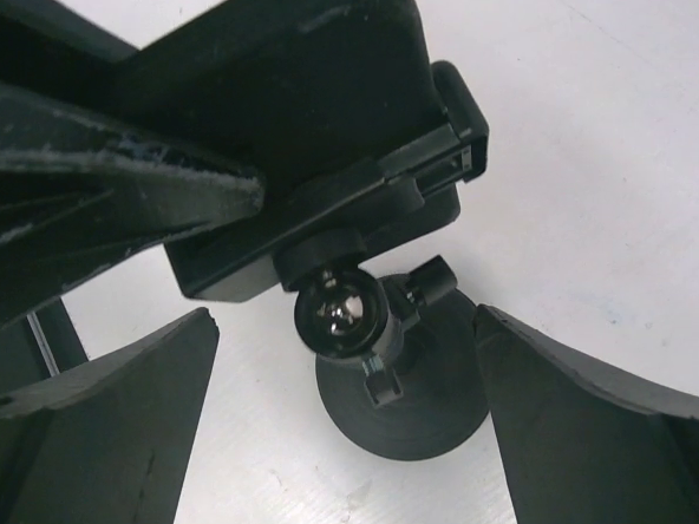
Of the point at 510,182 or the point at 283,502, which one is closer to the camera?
the point at 283,502

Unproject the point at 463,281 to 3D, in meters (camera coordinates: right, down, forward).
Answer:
(0.074, 0.013, 0.298)

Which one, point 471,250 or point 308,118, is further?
point 471,250

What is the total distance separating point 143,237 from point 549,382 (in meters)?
0.091

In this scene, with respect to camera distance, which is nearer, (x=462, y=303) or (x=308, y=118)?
(x=308, y=118)

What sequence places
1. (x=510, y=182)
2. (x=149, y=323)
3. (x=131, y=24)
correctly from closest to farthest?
1. (x=510, y=182)
2. (x=149, y=323)
3. (x=131, y=24)

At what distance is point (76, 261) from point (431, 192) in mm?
90

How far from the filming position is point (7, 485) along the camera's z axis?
6.0 centimetres

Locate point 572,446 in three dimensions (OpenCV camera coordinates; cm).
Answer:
(4.1, 3.4, 8.5)

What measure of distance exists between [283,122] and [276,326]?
238 millimetres

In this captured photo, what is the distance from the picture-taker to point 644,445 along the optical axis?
0.210ft

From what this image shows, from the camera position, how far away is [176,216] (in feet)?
0.317

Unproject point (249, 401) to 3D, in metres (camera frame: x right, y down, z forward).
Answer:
(-0.066, 0.093, 0.304)

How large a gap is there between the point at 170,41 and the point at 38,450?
68mm

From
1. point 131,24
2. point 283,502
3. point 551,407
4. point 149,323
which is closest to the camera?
point 551,407

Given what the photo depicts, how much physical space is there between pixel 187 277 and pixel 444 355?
7.32 inches

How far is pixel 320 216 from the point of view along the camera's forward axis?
118 millimetres

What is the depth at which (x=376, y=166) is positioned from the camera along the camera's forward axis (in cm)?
11.5

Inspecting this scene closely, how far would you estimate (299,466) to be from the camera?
0.285 metres

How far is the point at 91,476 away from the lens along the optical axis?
0.259ft

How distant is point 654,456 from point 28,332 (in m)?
0.419

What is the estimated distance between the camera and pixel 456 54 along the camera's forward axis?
0.351 m

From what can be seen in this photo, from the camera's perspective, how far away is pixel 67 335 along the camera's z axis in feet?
1.152
